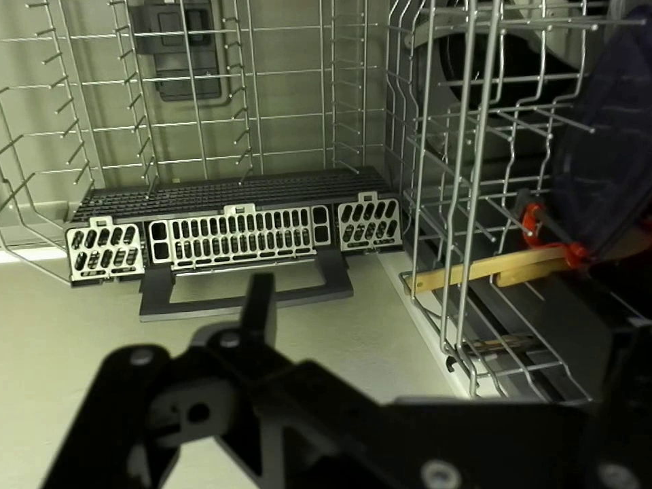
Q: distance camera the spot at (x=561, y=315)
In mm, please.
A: 151 mm
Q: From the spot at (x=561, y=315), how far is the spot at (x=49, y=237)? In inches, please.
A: 34.2 in
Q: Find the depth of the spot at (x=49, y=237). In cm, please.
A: 83.3 cm
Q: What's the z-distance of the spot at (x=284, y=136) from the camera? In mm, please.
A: 827 mm
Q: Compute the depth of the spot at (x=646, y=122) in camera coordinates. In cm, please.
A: 36.8 cm
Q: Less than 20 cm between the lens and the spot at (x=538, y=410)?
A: yes
